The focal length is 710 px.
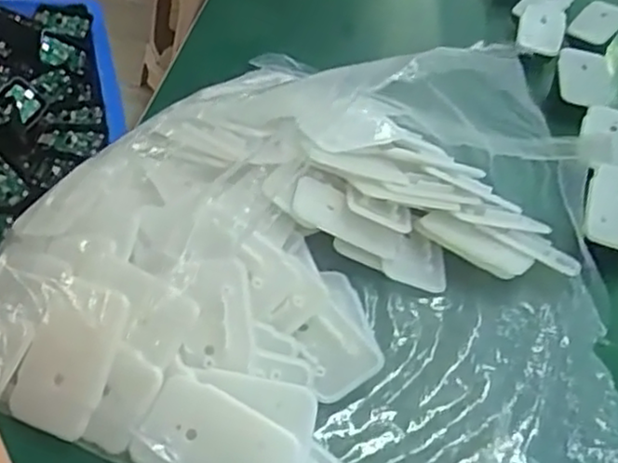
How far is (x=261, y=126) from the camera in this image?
443mm

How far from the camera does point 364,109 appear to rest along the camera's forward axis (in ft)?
1.487

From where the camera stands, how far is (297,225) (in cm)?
41.8

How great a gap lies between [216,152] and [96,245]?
104 mm

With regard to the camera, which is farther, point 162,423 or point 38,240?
point 38,240

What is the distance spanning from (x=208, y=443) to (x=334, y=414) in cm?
6.6

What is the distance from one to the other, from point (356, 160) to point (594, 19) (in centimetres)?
39.0

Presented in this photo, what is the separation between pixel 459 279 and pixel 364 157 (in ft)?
0.328

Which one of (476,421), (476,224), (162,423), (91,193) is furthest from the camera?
(476,224)

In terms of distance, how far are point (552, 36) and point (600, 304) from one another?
0.329 m

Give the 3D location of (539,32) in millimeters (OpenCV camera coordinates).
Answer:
(209, -181, 657)

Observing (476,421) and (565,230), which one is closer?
(476,421)

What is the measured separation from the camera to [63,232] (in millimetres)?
375

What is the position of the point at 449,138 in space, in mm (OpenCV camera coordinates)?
(91, -60, 466)

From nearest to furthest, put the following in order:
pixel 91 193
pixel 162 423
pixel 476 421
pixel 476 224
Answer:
pixel 162 423 → pixel 476 421 → pixel 91 193 → pixel 476 224

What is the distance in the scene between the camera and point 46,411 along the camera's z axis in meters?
0.316

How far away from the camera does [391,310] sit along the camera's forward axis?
0.399 metres

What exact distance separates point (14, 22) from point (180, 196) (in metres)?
0.508

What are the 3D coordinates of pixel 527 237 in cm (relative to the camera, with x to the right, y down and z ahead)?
(13.2, 0.4, 43.7)

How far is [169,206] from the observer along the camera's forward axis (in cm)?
39.7

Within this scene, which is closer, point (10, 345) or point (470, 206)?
point (10, 345)

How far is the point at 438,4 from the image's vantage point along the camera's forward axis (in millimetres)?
778

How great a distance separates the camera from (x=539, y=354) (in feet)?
1.272
